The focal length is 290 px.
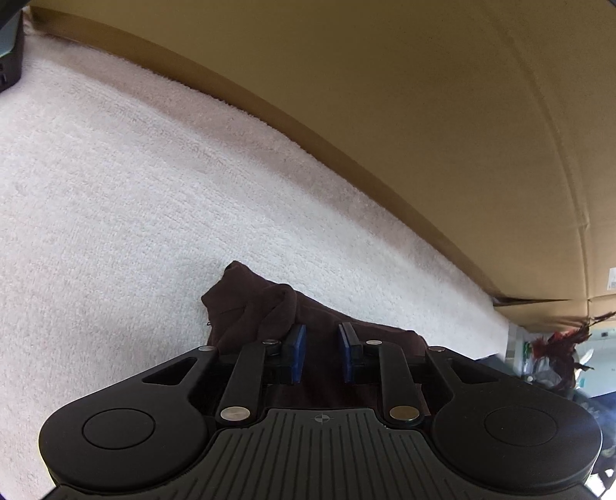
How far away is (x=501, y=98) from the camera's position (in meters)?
0.109

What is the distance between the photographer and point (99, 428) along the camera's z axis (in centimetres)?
4.4

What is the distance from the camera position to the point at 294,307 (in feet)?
0.476

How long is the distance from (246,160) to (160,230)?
76 millimetres

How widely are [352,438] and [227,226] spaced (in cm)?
15.1

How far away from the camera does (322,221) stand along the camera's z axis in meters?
0.219

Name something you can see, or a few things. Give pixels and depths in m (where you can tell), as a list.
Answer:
- dark box (9,50)
- tan cardboard wall (423,115): 0.144 m
- dark brown garment (250,303): 0.143 m
- white terry towel (134,200): 0.142 m

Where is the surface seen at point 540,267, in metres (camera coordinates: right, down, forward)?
(0.246, 0.008, 0.251)

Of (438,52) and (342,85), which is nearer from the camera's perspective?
(438,52)

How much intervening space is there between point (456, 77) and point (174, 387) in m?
0.172

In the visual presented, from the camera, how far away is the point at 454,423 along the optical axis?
0.175 ft

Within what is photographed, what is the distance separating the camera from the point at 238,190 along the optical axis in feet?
0.597

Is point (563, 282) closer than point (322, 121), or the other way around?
point (322, 121)

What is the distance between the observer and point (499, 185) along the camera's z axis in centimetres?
17.4

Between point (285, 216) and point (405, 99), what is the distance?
4.43 inches

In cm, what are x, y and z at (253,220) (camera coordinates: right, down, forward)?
(-4.4, -2.7, 18.7)

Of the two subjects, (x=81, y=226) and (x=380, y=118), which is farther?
(x=380, y=118)

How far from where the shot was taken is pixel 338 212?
229mm
